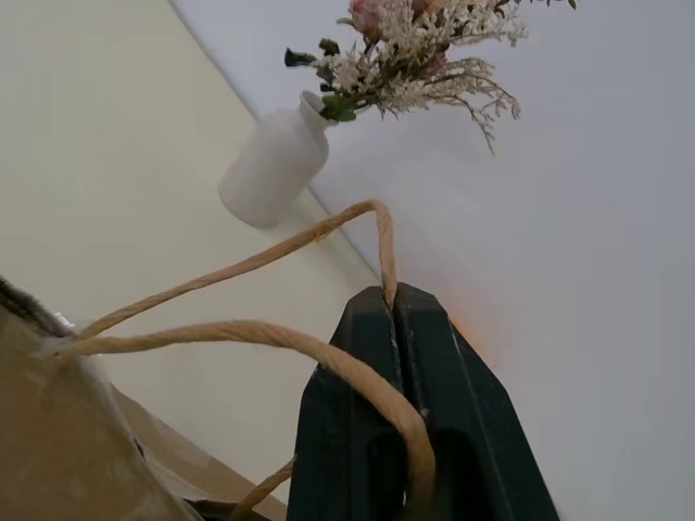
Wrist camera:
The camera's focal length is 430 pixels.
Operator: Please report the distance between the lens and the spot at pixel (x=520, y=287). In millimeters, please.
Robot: The spot at pixel (x=520, y=287) sits about 499 mm away.
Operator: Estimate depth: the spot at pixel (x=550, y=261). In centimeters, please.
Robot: 48 cm or so.
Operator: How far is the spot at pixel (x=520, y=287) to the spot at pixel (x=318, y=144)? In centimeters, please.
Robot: roughly 28 cm
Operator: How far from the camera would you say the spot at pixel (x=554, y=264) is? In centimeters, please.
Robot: Depth: 48 cm.
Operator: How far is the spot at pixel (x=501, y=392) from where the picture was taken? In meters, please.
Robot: I'd say 0.06 m.
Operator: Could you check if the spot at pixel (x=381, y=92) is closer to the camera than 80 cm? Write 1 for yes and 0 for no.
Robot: 1
